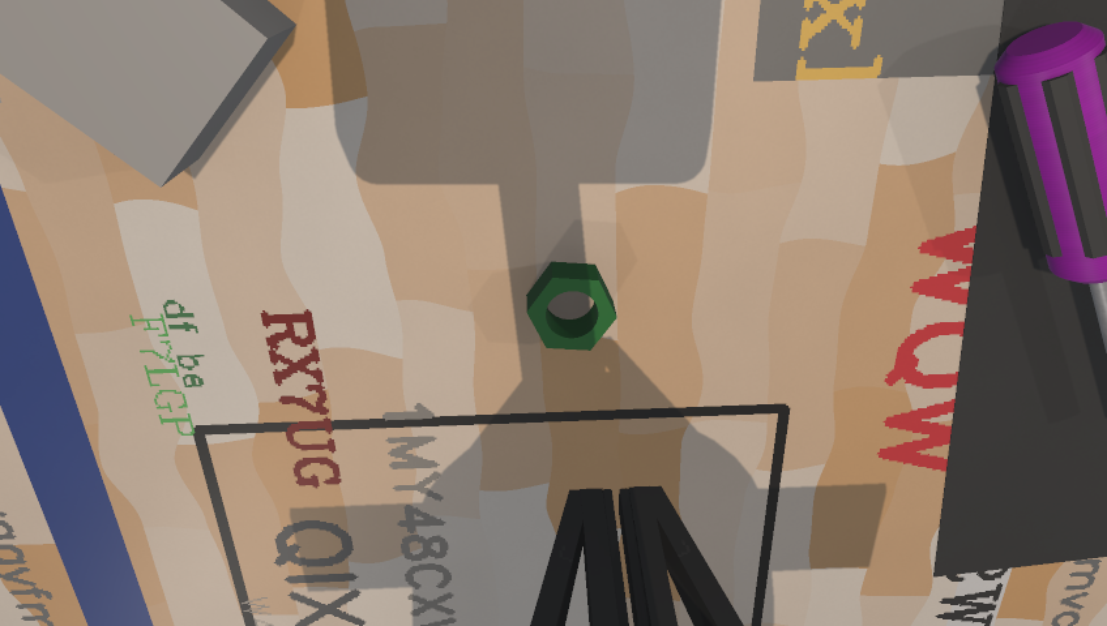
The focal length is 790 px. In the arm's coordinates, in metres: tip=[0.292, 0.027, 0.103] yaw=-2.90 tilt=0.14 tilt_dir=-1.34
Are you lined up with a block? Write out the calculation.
Block: pixel (141, 69)
Where the gripper would land: (576, 255)
Error right in the picture ≈ -0.084 m
Error up in the picture ≈ 0.051 m
Picture right, in the arm's axes = (cos(yaw), sin(yaw)) = (cos(-2.90), sin(-2.90)) = (-0.971, -0.239)
Picture up, in the arm's axes = (-sin(yaw), cos(yaw)) = (0.239, -0.971)
Move = error right × picture right + error up × picture up = -0.084 × (-0.971, -0.239) + 0.051 × (0.239, -0.971) = (0.094, -0.029) m
Goal = tip + move = (0.292, 0.027) + (0.094, -0.029) = (0.386, -0.002) m
Distance to move = √(0.094² + (-0.029)²) = 0.098 m
Lined up (within 0.02 m)? 0.098 ≥ 0.02, so no
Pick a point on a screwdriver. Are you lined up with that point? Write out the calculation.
Screwdriver: pixel (1063, 145)
Where the gripper would land: (576, 255)
Error right in the picture ≈ 0.102 m
Error up in the picture ≈ 0.029 m
Picture right, in the arm's axes = (cos(yaw), sin(yaw)) = (cos(-2.90), sin(-2.90)) = (-0.971, -0.239)
Picture up, in the arm's axes = (-sin(yaw), cos(yaw)) = (0.239, -0.971)
Move = error right × picture right + error up × picture up = 0.102 × (-0.971, -0.239) + 0.029 × (0.239, -0.971) = (-0.092, -0.053) m
Goal = tip + move = (0.292, 0.027) + (-0.092, -0.053) = (0.200, -0.026) m
Distance to move = √((-0.092)² + (-0.053)²) = 0.106 m
Lined up (within 0.02 m)? 0.106 ≥ 0.02, so no
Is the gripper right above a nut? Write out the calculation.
Nut: pixel (576, 327)
Where the gripper would land: (576, 255)
Error right in the picture ≈ 0.000 m
Error up in the picture ≈ -0.017 m
Picture right, in the arm's axes = (cos(yaw), sin(yaw)) = (cos(-2.90), sin(-2.90)) = (-0.971, -0.239)
Picture up, in the arm's axes = (-sin(yaw), cos(yaw)) = (0.239, -0.971)
Move = error right × picture right + error up × picture up = 0.000 × (-0.971, -0.239) + (-0.017) × (0.239, -0.971) = (-0.004, 0.017) m
Goal = tip + move = (0.292, 0.027) + (-0.004, 0.017) = (0.288, 0.044) m
Distance to move = √((-0.004)² + 0.017²) = 0.017 m
Lined up (within 0.02 m)? 0.017 < 0.02, so yes
